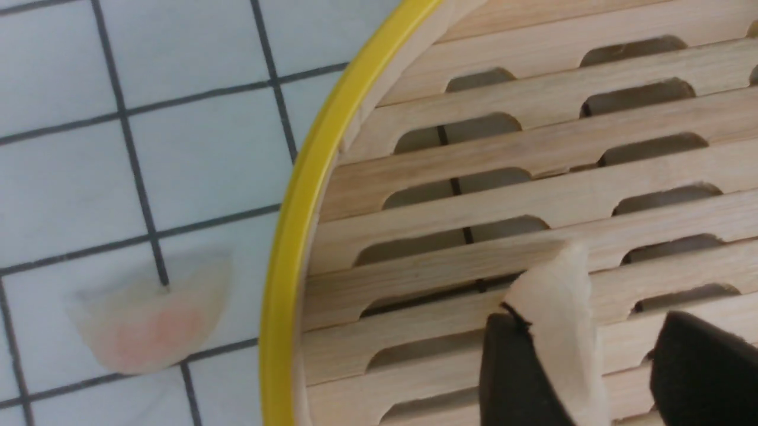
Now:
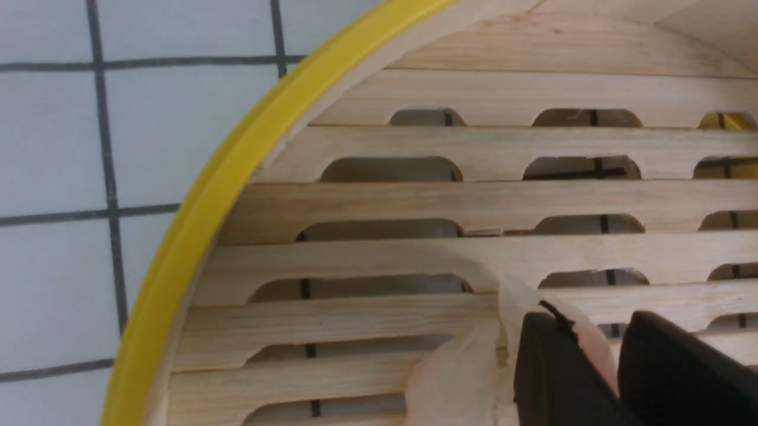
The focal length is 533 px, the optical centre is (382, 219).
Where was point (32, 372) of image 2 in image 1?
[254, 338]
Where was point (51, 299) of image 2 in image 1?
[260, 275]
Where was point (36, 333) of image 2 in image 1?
[252, 305]
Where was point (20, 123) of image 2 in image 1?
[214, 136]
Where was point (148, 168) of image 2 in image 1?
hidden
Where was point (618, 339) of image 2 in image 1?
on the gripper
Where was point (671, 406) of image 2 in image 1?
on the gripper
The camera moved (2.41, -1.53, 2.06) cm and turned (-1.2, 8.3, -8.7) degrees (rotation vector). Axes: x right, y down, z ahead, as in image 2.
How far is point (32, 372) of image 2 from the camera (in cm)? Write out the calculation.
Same point in image 1: (254, 338)
Lens distortion: small
Without the rotation = (254, 338) rotated by (1.2, -8.3, 8.7) degrees = (153, 304)
Disparity in x = 153 - 32 = 121 px
Pixels from centre = 153 - 382 = -229 px
Depth = (focal length × move right - pixels from centre × move ahead) / disparity = (533 × 2.41 - (-229) × 2.06) / 121 = (1284.53 - (-471.74)) / 121 = 1756.27 / 121 = 14.5 cm
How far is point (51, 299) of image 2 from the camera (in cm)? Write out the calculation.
Same point in image 1: (260, 275)
Lens distortion: small
Without the rotation = (260, 275) rotated by (1.2, -8.3, 8.7) degrees = (169, 240)
Disparity in x = 169 - 51 = 118 px
Pixels from centre = 169 - 382 = -213 px
Depth = (focal length × move right - pixels from centre × move ahead) / disparity = (533 × 2.41 - (-213) × 2.06) / 118 = (1284.53 - (-438.78)) / 118 = 1723.31 / 118 = 14.6 cm
